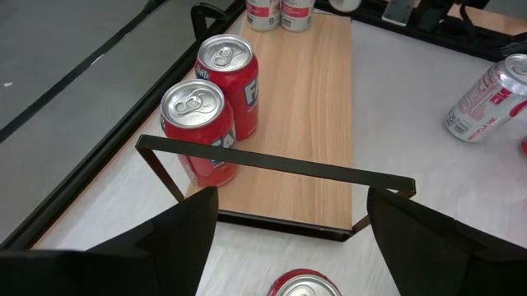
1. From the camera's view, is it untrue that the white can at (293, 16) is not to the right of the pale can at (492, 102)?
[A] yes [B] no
B
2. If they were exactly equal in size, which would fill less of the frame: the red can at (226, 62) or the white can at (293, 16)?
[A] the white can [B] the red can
A
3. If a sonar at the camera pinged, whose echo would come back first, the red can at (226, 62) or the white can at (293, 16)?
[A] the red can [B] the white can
A
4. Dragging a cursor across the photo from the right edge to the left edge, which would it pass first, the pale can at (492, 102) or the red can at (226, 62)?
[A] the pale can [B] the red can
A
